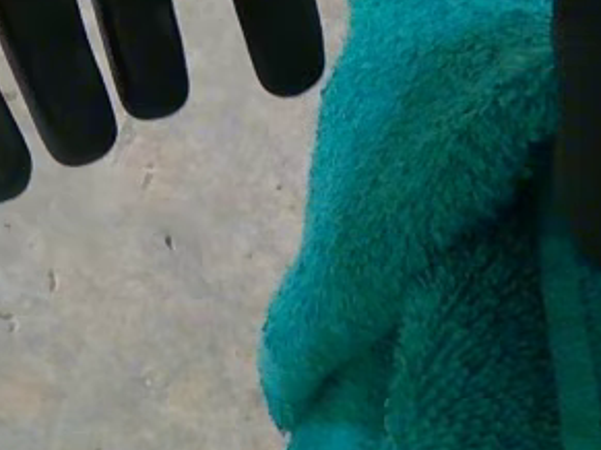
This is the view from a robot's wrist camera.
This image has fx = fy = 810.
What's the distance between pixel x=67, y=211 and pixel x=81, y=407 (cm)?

The distance is about 10.6 centimeters.

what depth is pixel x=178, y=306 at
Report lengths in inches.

It's 17.0 inches away.

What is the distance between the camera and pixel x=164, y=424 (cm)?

Pixel x=164, y=424 sits about 41.1 centimeters away.

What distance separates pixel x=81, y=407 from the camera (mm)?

Looks like 403 millimeters.

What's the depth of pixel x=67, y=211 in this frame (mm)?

Maybe 433 millimeters.

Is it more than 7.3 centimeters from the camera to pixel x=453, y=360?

yes

